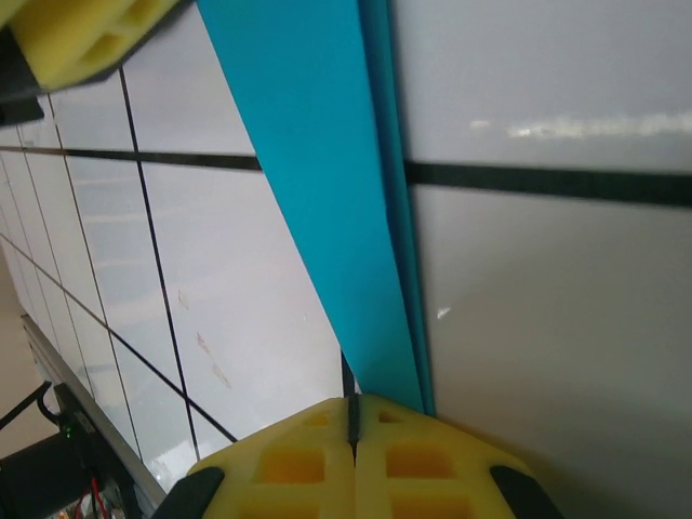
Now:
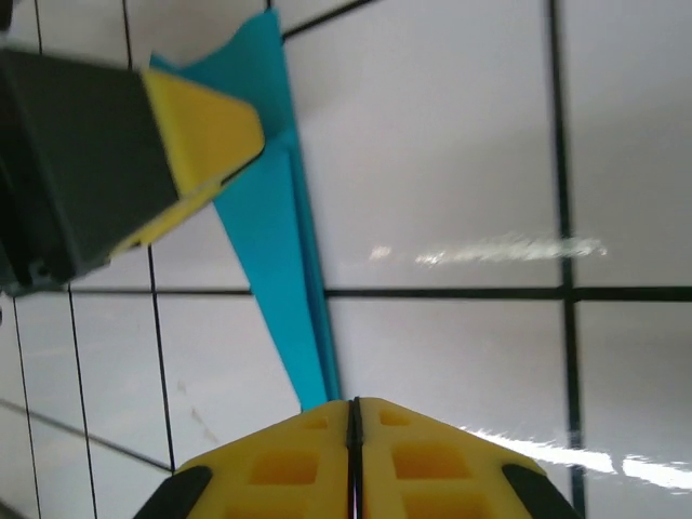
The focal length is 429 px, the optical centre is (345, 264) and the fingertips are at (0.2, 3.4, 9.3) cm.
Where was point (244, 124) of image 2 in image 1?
out of view
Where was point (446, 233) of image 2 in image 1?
out of view
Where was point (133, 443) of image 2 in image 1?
[143, 349]
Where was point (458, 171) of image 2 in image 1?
out of view
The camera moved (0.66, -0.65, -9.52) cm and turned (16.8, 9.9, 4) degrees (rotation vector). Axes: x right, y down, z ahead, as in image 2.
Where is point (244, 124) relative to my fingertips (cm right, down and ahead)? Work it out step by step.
Match in image 1: out of view, so can't triangulate
Depth by eye ≈ 14.2 cm
Right of the camera = (x − centre x) × depth / focal length = (244 − 345) × 14.2 / 429 = -3.3 cm
Down from the camera = (y − centre y) × depth / focal length = (124 − 264) × 14.2 / 429 = -4.6 cm
Offset = (right, down, depth) − fingertips = (-3.3, -4.6, 14.2) − (0.2, 3.4, 9.3) = (-3.5, -8.0, 4.9) cm
Between the fingers? no
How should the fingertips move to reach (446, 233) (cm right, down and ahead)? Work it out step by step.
Match in image 1: out of view, so can't triangulate
Depth by eye ≈ 13.6 cm
Right of the camera = (x − centre x) × depth / focal length = (446 − 345) × 13.6 / 429 = 3.2 cm
Down from the camera = (y − centre y) × depth / focal length = (233 − 264) × 13.6 / 429 = -1.0 cm
Offset = (right, down, depth) − fingertips = (3.2, -1.0, 13.6) − (0.2, 3.4, 9.3) = (3.0, -4.4, 4.3) cm
Between the fingers? no
